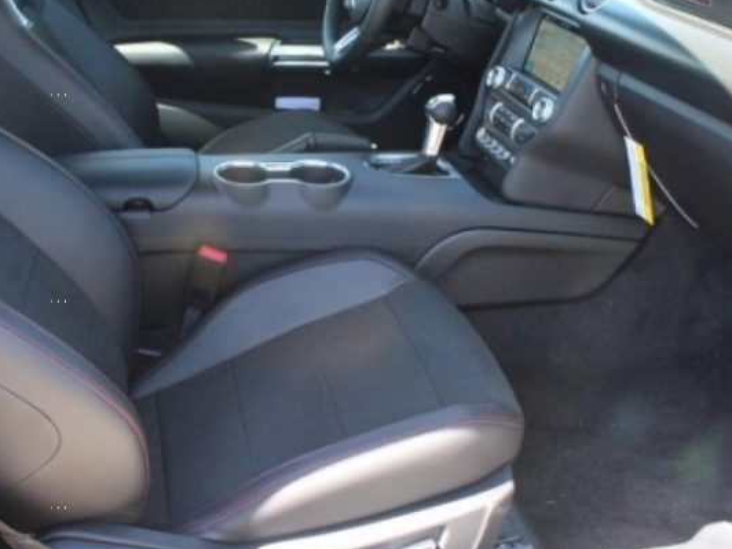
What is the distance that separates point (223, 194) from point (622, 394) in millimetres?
898

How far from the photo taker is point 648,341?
2203 mm

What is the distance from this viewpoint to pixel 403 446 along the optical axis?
4.48 feet

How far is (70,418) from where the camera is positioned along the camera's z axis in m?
1.19

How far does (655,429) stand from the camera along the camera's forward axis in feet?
6.84

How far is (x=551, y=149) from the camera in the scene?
2.03 metres

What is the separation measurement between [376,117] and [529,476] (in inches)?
49.8

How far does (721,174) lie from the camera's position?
1.66 meters

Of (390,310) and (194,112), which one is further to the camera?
(194,112)

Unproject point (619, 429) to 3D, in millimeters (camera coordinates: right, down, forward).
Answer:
(494, 302, 2093)

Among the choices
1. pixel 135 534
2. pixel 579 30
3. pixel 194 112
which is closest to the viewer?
pixel 135 534

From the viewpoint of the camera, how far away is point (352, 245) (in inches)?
76.7

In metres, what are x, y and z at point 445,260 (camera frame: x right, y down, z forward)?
(0.15, -0.03, 2.02)

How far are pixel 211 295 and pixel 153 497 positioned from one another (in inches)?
22.3

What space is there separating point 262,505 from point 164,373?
1.26 ft

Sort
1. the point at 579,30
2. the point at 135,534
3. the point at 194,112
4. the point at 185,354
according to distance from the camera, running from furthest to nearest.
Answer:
the point at 194,112 > the point at 579,30 > the point at 185,354 > the point at 135,534

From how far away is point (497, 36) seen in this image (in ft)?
7.89

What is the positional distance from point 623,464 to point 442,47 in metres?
1.01

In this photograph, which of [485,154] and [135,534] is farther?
[485,154]

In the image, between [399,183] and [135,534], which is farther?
[399,183]

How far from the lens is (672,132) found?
5.71 feet

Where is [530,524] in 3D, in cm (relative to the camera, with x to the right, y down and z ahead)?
(28, 43, 187)

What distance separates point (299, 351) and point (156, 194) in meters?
0.49
